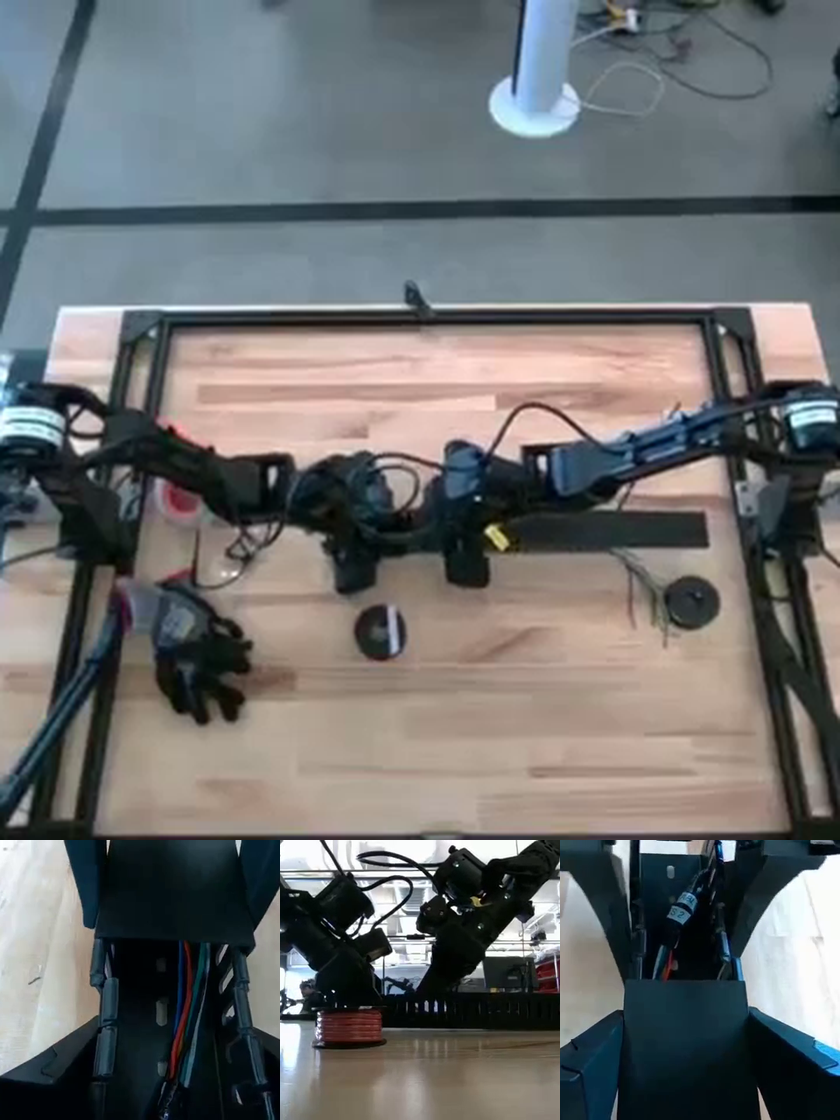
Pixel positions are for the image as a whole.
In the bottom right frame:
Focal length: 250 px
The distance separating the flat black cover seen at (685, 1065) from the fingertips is 2.3cm.
